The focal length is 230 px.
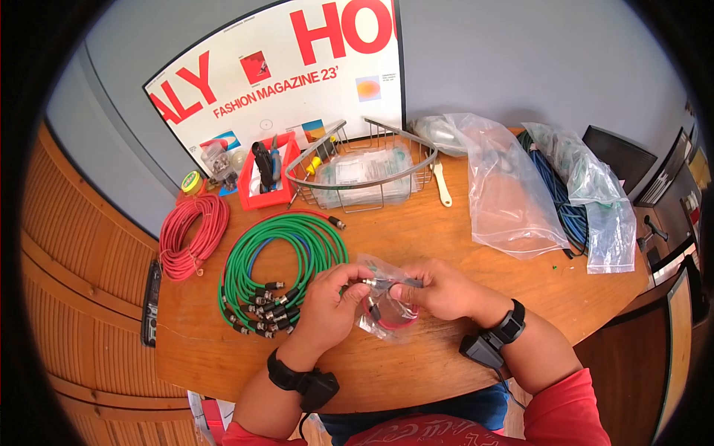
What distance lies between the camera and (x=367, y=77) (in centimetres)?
39.5

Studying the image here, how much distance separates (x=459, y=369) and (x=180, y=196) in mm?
858

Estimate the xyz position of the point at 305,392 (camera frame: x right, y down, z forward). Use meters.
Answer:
(-0.083, 0.204, 0.250)

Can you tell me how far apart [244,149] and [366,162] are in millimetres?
323

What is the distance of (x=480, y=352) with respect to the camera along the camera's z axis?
245 millimetres

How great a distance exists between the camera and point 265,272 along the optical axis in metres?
0.415

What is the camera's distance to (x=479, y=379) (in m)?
0.277

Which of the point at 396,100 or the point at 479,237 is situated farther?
the point at 396,100

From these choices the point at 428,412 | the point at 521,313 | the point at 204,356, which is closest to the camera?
the point at 521,313

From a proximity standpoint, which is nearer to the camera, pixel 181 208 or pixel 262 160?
pixel 262 160

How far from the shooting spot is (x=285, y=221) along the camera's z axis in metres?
0.447

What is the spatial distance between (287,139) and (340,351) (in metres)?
0.471

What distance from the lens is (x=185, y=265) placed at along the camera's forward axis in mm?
398

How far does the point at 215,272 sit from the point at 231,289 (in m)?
0.086

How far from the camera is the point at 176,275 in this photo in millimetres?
422

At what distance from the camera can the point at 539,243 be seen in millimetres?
356

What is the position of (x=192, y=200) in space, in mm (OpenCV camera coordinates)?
(-465, -106, 471)

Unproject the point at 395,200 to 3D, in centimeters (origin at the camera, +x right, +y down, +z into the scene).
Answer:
(5.5, -7.8, 43.9)

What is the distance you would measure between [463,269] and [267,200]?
41.3 centimetres

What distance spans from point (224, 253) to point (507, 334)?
1.847 feet

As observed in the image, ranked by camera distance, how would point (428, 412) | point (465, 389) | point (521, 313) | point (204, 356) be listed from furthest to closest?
point (428, 412)
point (204, 356)
point (465, 389)
point (521, 313)

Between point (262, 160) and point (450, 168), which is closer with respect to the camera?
point (262, 160)

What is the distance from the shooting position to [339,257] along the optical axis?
39.6 cm
